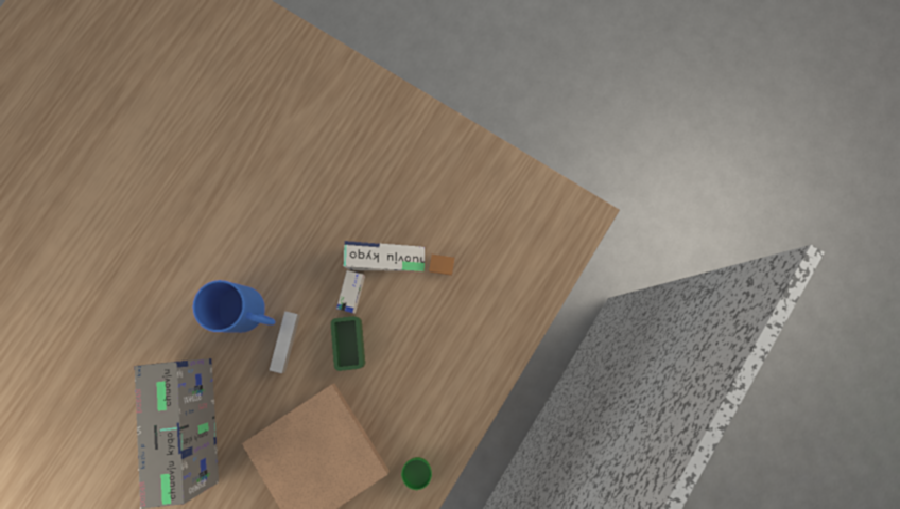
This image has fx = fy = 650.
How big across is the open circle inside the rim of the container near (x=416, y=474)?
2 inches

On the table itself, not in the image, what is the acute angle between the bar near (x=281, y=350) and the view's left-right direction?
77°

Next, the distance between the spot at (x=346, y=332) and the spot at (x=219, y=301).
9 inches

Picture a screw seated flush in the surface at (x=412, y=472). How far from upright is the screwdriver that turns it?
0°

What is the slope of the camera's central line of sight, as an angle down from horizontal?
82°

